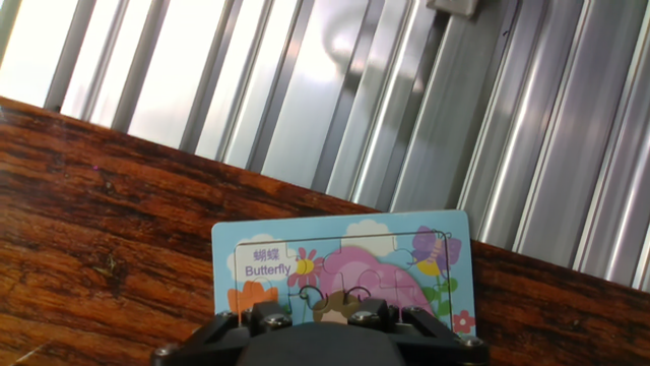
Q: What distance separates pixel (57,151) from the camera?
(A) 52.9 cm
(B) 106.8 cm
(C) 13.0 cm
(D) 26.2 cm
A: (D)
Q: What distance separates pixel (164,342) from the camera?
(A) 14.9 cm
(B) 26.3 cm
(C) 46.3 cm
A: (B)
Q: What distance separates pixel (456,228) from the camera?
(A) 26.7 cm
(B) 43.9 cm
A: (A)
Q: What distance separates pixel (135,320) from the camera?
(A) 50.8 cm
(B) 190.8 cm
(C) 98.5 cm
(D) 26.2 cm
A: (D)
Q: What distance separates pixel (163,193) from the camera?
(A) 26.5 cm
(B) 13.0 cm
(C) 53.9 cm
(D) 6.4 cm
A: (A)
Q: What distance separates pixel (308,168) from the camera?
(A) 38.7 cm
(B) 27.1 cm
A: (B)
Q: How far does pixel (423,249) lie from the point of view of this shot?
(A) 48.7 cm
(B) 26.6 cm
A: (B)
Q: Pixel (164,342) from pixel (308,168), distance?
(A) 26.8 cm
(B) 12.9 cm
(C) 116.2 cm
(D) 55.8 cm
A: (B)
